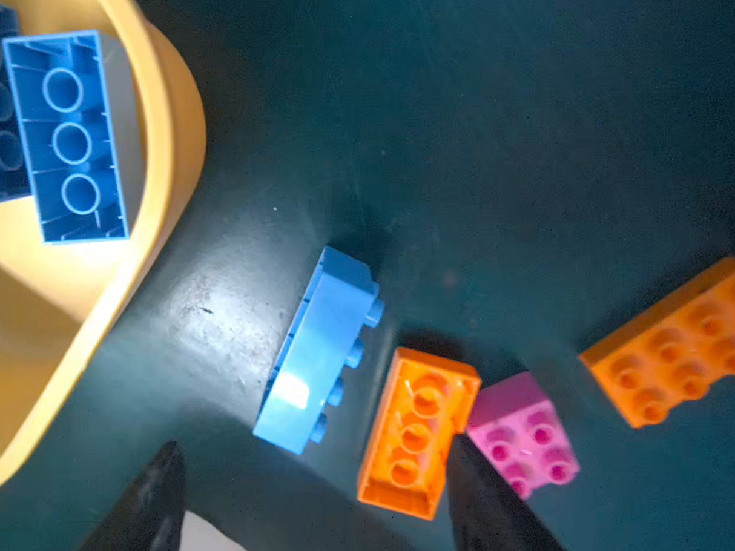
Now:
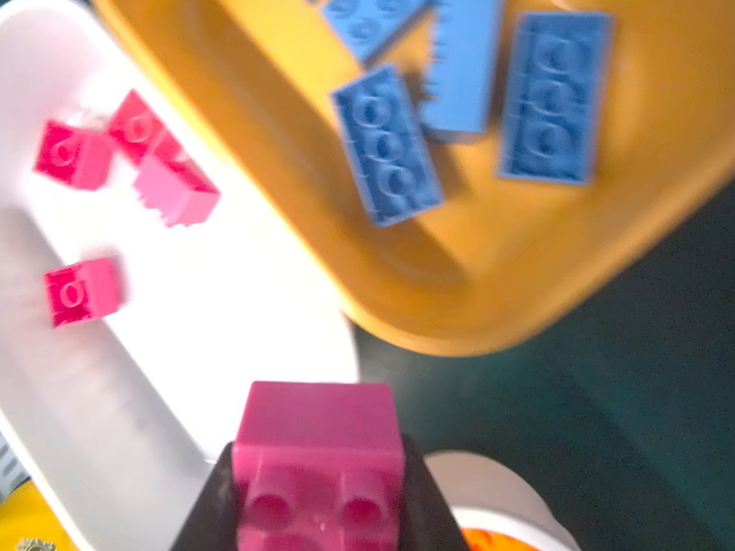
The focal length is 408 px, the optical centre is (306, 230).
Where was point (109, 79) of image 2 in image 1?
out of view
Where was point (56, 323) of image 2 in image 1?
out of view
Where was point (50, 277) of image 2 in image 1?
out of view
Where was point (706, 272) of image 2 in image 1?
hidden
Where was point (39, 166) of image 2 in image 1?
out of view
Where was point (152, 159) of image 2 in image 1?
out of view
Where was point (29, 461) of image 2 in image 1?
out of view
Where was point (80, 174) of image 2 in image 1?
out of view
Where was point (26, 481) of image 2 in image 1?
out of view
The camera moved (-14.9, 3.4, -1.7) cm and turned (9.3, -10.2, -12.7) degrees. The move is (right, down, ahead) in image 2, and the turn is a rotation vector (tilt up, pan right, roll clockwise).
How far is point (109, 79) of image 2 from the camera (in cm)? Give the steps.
In image 1: out of view, so can't triangulate
Estimated depth ≈ 23.7 cm
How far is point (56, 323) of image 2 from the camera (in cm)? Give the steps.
In image 1: out of view, so can't triangulate
Estimated depth ≈ 23.8 cm
